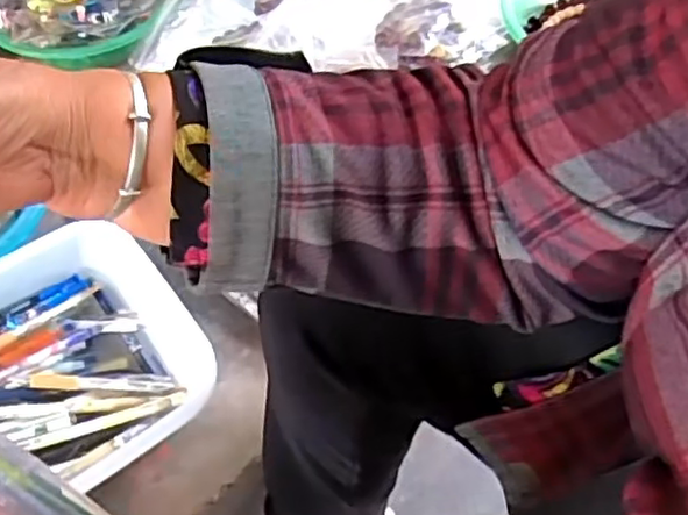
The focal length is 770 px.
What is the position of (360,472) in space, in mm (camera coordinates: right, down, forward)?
(8, 152, 581)

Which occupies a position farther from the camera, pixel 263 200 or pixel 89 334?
pixel 89 334

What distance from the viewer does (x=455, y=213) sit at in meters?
0.34

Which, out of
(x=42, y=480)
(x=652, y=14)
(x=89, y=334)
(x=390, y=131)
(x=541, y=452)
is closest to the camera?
(x=652, y=14)

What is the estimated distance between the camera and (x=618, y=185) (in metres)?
0.30

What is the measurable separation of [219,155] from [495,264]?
132 millimetres

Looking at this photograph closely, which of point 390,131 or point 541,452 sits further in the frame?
point 541,452

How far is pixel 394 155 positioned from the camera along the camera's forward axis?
0.34 meters

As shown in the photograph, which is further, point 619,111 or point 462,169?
point 462,169

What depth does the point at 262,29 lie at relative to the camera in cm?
76.3

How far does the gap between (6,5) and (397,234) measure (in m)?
0.67

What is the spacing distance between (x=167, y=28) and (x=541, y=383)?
573 mm

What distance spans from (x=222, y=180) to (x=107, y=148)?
4.9 cm

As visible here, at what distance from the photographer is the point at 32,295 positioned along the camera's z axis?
2.133 feet

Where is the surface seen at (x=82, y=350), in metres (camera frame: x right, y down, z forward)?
(-0.225, 0.080, 0.645)

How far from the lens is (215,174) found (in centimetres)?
31.0

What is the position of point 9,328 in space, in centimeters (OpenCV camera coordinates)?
(-28.1, 6.1, 62.2)

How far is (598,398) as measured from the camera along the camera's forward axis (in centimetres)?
42.7

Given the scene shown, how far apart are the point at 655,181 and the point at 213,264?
0.560 feet

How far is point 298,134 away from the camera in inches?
12.72

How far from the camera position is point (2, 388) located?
59.6 cm

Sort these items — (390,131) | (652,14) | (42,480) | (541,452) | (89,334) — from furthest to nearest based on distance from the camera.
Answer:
(89,334)
(541,452)
(390,131)
(42,480)
(652,14)

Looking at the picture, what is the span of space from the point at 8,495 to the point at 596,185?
244 mm
